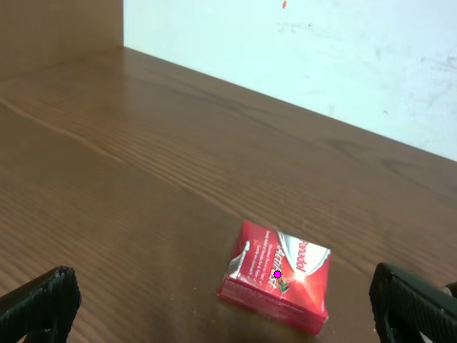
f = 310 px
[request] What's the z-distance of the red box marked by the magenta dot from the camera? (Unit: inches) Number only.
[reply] 9.9
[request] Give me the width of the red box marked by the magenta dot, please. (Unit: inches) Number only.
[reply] 3.2
